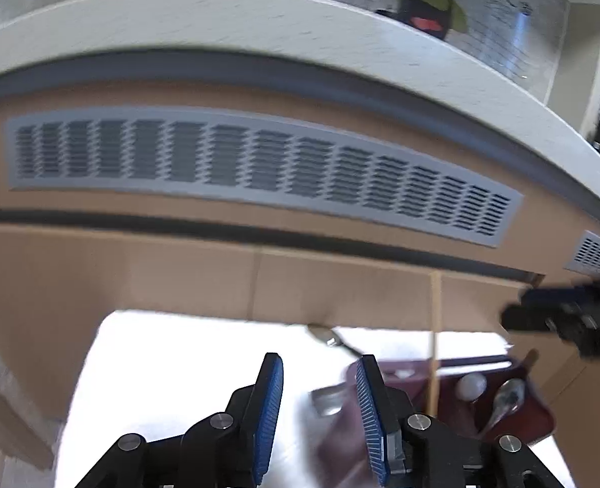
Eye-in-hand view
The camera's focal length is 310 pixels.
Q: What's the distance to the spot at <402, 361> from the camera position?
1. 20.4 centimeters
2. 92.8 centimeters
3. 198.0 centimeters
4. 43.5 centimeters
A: 1. 20.4 centimeters
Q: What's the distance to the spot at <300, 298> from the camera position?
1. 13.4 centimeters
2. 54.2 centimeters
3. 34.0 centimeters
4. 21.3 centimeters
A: 3. 34.0 centimeters
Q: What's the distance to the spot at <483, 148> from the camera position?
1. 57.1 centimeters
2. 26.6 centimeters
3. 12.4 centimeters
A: 2. 26.6 centimeters
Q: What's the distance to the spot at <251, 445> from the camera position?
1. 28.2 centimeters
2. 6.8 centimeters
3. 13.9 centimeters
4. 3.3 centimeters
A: 2. 6.8 centimeters
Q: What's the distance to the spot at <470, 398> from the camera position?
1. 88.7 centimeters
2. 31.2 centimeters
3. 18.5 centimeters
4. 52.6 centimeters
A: 3. 18.5 centimeters
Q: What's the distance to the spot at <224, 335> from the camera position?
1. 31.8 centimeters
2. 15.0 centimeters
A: 1. 31.8 centimeters
